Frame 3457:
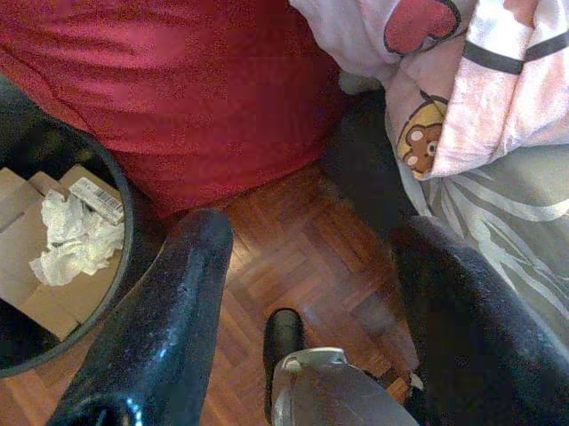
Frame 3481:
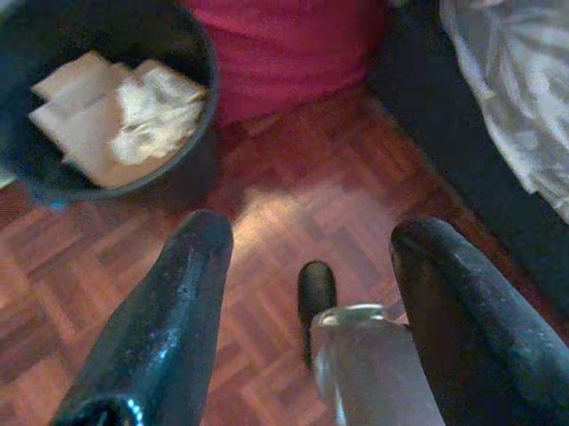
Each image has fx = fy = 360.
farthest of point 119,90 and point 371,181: point 371,181
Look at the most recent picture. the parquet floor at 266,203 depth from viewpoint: 678 mm
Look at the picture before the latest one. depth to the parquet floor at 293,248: 673 mm
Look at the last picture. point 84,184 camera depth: 546 mm
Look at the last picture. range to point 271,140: 703 mm
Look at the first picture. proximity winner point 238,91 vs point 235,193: point 238,91
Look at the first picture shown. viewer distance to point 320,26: 296 mm
